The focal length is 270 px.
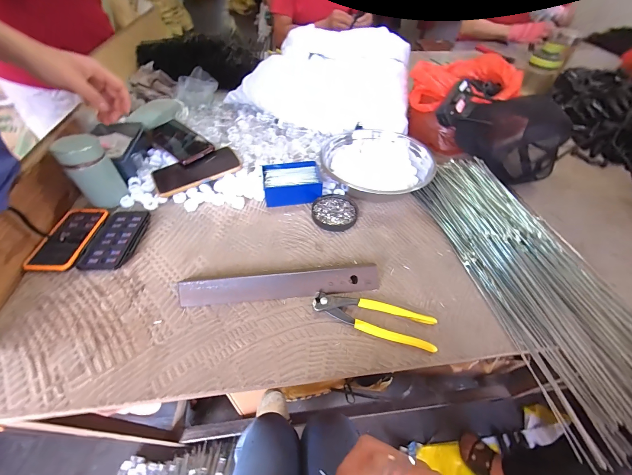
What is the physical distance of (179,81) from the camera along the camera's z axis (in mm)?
761

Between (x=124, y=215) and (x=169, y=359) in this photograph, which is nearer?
(x=169, y=359)

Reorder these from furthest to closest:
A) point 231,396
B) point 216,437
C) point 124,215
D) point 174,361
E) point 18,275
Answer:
point 231,396
point 216,437
point 124,215
point 18,275
point 174,361

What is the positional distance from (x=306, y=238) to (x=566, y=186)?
58.4 cm

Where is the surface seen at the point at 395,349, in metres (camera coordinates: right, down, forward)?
(0.102, 0.144, 0.348)

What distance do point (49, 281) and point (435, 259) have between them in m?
0.604

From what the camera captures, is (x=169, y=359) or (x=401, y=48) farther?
(x=401, y=48)

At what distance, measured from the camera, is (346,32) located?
685 mm

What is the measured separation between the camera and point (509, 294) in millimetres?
401

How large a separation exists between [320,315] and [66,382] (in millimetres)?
309

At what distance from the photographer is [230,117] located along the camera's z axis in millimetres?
728

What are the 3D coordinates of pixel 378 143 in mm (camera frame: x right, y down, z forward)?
(144, -215, 615)

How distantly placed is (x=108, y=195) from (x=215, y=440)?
2.366 feet

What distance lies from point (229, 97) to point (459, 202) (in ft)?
2.133

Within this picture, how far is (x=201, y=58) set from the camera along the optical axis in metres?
0.843

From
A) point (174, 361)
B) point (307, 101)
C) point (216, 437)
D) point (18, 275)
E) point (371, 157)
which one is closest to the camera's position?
point (174, 361)

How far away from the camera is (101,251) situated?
43.6cm

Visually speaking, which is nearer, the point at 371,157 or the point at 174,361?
the point at 174,361

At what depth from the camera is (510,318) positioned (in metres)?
0.382

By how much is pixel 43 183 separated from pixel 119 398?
1.275ft

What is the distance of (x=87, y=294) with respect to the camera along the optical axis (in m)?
0.392

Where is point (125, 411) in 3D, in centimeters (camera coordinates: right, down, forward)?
(-60.6, 55.2, 85.7)

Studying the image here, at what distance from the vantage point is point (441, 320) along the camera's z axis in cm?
37.9
